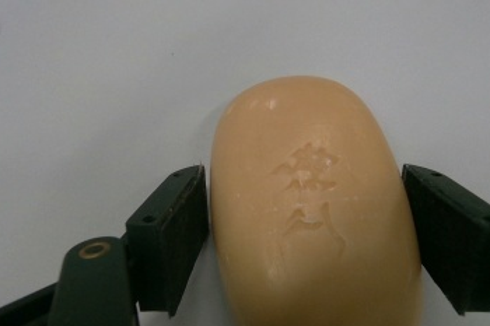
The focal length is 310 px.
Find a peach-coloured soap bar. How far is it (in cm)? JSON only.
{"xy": [314, 227], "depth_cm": 7.1}
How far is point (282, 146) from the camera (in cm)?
7.9
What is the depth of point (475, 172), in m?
0.110
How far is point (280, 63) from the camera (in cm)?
12.8
